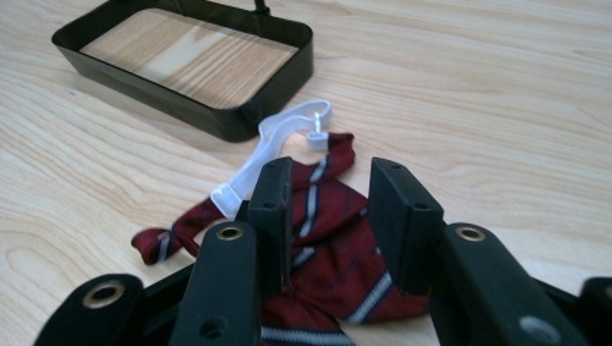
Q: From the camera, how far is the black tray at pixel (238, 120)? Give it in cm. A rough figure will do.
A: 19
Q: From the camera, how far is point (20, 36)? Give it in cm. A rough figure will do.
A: 32
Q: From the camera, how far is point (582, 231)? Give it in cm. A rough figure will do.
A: 15
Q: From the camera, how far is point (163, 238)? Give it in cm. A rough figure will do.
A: 16
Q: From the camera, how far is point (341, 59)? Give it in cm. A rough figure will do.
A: 24
